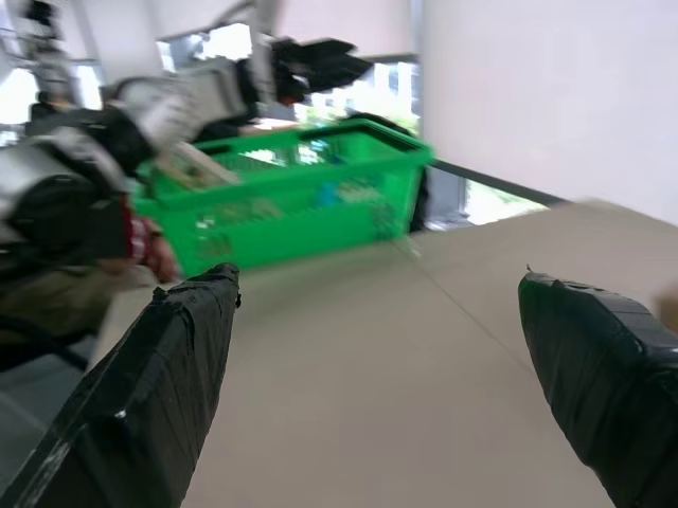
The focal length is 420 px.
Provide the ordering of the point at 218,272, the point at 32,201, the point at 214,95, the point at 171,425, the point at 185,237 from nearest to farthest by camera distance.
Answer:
the point at 171,425 < the point at 218,272 < the point at 32,201 < the point at 214,95 < the point at 185,237

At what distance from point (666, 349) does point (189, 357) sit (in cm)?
7.4

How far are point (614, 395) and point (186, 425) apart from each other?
0.070 m

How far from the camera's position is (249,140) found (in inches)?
30.55

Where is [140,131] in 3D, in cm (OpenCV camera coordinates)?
(-16.7, -10.6, 36.0)

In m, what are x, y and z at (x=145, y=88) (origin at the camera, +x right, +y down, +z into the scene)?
(-0.169, -0.149, 0.372)

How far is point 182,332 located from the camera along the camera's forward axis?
2.69 inches

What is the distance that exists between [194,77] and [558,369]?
400 millimetres

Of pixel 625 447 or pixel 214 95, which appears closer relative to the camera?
pixel 625 447

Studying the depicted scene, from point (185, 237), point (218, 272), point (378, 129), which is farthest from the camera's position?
point (378, 129)

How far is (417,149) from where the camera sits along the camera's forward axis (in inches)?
23.50

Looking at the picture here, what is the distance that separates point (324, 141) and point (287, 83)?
380mm

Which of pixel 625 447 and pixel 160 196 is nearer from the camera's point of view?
pixel 625 447

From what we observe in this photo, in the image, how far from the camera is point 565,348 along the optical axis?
0.262 ft

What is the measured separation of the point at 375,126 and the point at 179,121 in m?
0.454

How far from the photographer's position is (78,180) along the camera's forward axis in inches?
12.75

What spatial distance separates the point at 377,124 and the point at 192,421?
765 millimetres

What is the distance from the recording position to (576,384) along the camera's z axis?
0.249 ft

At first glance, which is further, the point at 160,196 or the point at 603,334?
the point at 160,196

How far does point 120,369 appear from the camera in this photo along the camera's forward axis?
59 millimetres

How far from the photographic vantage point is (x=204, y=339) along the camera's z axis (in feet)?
0.256

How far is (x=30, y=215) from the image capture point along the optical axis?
0.304 m

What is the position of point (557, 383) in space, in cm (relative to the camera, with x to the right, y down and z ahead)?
(4.5, 2.6, 8.3)
